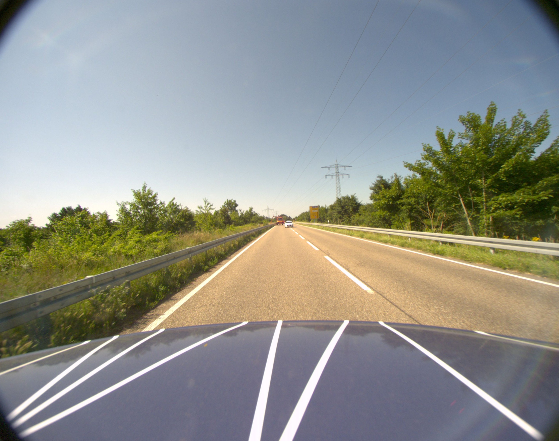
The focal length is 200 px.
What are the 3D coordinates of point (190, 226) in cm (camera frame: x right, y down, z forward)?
(-902, 42, 1971)

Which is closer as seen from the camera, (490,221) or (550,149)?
(550,149)

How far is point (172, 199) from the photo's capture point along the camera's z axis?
19111mm

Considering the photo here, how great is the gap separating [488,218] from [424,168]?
15.6 feet

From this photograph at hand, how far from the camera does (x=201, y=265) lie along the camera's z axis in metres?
6.72

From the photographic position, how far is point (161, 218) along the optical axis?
17.9m

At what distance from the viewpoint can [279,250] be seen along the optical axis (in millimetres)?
10869

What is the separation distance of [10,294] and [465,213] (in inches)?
817

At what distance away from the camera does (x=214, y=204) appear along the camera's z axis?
2671 cm

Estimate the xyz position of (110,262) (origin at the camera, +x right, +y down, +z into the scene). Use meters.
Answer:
(-6.49, 1.51, 7.48)

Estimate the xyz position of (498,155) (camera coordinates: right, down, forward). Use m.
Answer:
(12.38, -3.84, 11.15)

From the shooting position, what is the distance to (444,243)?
8017 mm

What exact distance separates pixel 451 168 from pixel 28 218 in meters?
23.3

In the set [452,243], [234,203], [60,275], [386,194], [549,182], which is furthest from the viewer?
[234,203]

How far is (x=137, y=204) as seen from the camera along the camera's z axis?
14.6 m

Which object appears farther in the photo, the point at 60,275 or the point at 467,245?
the point at 467,245

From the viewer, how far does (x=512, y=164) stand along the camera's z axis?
34.2 feet

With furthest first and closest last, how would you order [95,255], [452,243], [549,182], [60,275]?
[549,182], [95,255], [452,243], [60,275]

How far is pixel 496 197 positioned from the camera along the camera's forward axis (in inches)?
491

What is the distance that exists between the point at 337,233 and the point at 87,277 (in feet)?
62.7

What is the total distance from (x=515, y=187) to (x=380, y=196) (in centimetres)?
1165

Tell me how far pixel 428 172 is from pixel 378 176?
11.8m

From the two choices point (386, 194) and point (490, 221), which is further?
point (386, 194)
